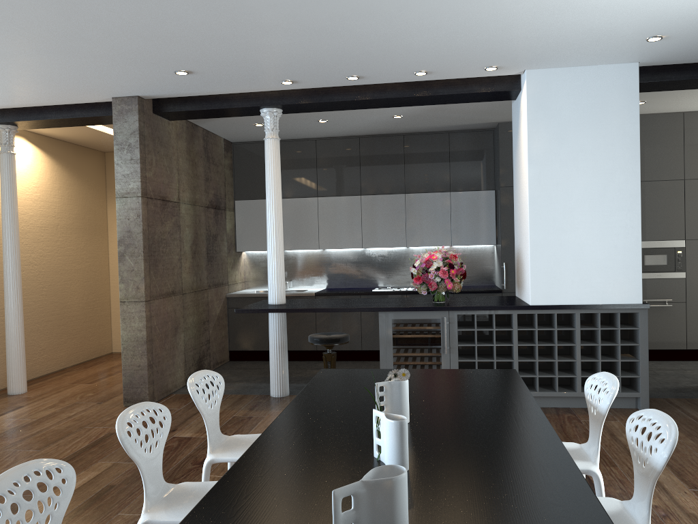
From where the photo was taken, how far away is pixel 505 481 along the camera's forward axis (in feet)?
6.38

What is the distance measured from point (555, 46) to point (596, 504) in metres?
3.84

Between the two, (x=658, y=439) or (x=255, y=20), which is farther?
(x=255, y=20)

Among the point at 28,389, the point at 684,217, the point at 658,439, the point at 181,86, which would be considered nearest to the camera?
the point at 658,439

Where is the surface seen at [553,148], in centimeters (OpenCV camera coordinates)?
(178, -99, 527)

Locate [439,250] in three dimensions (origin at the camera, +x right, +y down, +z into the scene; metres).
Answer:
(0.86, -0.11, 5.75)

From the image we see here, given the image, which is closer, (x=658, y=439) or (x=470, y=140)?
(x=658, y=439)

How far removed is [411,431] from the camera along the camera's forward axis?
2491mm

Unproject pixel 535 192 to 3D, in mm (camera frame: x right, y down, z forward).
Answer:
(1635, -613, 5302)

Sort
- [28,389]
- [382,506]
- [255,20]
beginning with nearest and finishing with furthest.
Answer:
[382,506] → [255,20] → [28,389]

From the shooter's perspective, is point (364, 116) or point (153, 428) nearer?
point (153, 428)

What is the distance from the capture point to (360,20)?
13.2ft

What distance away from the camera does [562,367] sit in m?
5.64

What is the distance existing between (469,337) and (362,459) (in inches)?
147

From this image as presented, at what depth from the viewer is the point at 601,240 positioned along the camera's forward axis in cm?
523

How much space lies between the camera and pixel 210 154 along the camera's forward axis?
25.1ft

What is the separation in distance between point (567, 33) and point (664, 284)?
4.14 meters

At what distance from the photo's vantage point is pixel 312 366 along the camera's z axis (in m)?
7.61

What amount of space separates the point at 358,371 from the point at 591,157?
299 cm

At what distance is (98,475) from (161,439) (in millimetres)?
1768

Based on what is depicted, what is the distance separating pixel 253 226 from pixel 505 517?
7078 millimetres

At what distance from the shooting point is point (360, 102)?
5.86 meters

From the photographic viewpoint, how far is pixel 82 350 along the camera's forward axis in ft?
27.2
